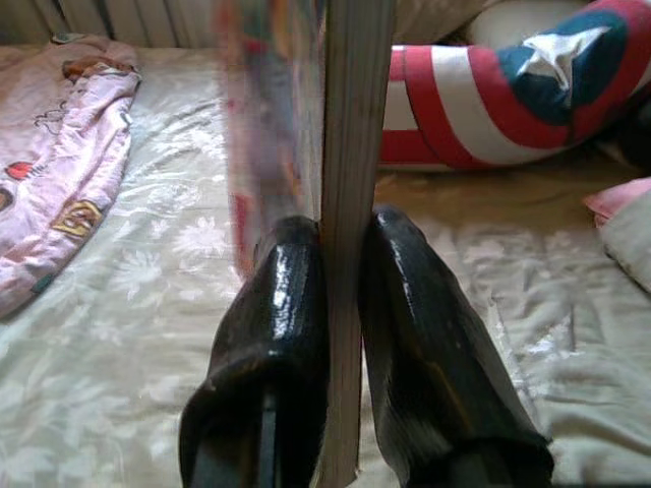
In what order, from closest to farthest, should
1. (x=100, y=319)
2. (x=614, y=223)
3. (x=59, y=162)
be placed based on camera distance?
(x=100, y=319), (x=614, y=223), (x=59, y=162)

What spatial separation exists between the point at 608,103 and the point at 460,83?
0.895ft

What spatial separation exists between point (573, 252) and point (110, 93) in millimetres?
989

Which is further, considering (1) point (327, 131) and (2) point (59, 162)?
(2) point (59, 162)

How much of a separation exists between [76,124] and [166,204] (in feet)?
1.023

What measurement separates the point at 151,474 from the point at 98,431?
7.6 centimetres

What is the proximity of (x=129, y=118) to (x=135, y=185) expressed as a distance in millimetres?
242

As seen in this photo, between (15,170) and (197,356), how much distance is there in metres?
0.560

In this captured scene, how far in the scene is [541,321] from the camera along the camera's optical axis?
51.9cm

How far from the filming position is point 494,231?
2.171 ft

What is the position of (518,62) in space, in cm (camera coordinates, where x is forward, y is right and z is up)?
(68.1, 33.1, 29.7)

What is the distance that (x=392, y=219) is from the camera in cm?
8.2

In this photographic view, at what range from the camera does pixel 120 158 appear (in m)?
0.775

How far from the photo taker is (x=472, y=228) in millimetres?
665

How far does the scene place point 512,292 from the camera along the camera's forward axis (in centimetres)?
55.9

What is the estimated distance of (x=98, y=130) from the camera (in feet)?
2.727

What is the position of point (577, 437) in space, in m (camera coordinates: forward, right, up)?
(0.403, 0.256, -0.200)

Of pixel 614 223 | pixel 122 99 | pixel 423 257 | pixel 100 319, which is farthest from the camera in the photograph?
pixel 122 99

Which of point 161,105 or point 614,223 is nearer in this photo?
point 614,223

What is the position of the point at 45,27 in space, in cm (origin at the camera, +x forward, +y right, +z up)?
(132.2, -89.7, 68.3)

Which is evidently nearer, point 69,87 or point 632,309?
point 632,309

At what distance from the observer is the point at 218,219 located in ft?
2.223

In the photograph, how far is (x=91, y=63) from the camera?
1.042 meters
